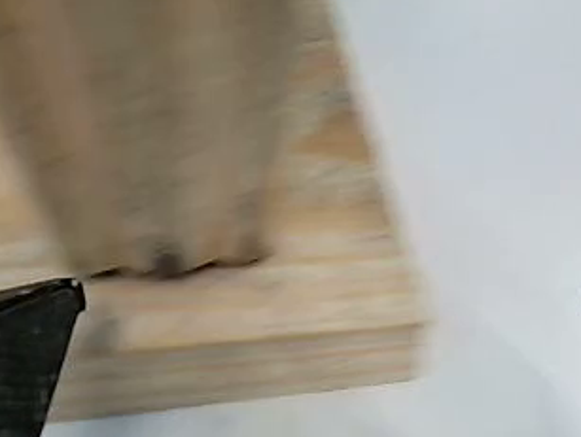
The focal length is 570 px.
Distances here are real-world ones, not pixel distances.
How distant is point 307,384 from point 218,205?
0.047 m

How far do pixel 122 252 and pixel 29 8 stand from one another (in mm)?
54

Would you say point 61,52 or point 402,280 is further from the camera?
point 402,280

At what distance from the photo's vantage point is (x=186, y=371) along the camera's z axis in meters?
0.121

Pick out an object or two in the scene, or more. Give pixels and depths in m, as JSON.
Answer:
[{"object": "leaning leg", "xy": [108, 27], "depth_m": 0.081}]

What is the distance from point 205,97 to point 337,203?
0.190 ft

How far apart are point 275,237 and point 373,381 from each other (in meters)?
0.041

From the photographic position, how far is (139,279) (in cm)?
12.6

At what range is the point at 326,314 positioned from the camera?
0.123m

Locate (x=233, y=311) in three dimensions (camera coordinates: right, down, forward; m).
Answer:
(-0.012, 0.020, 0.123)

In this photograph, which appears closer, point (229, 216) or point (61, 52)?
point (61, 52)

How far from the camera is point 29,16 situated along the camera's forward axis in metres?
0.078

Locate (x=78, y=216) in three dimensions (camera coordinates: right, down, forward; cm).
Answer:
(-3.9, 0.0, 11.0)

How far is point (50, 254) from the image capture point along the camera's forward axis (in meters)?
0.124

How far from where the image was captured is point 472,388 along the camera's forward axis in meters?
0.131

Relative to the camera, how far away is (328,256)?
13.2cm

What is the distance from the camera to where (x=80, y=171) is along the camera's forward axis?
0.101 metres
